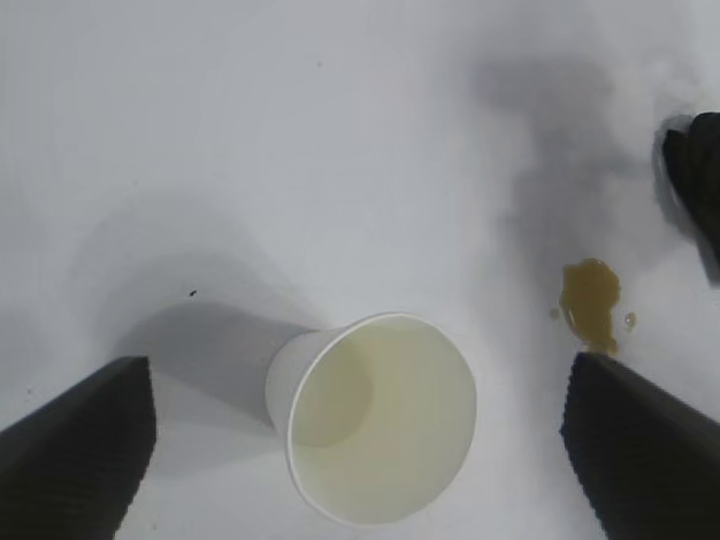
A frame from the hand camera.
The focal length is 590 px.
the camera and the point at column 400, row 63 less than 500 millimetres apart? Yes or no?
Yes

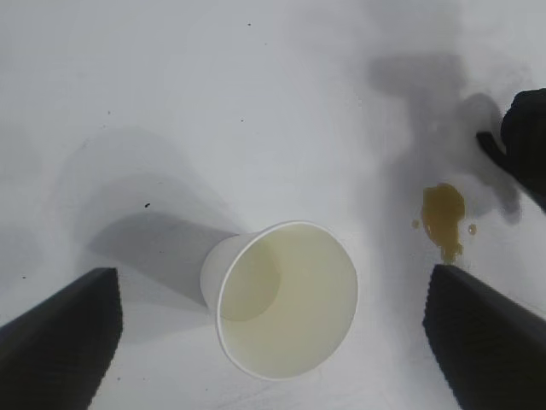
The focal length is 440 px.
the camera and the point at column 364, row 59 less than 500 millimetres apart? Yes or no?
Yes

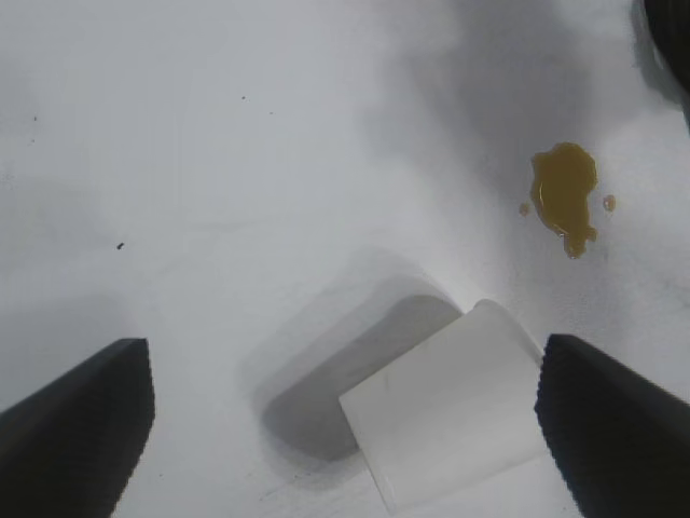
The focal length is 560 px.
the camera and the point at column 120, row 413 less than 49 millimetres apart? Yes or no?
No

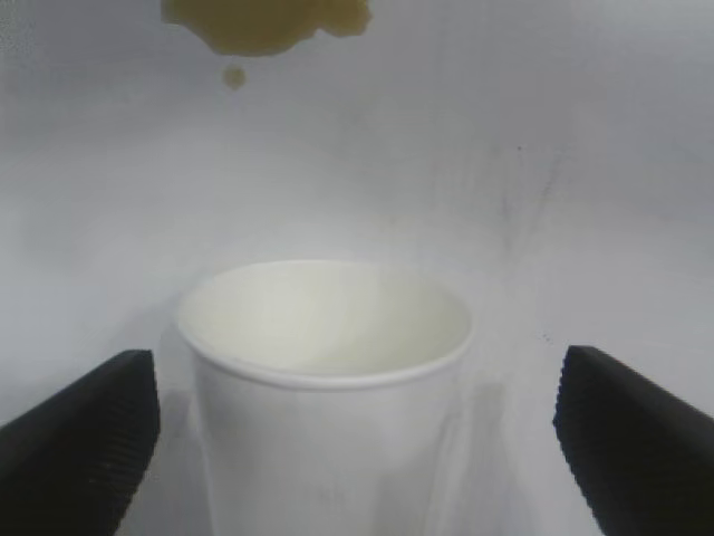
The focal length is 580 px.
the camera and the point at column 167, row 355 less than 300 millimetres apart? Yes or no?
Yes

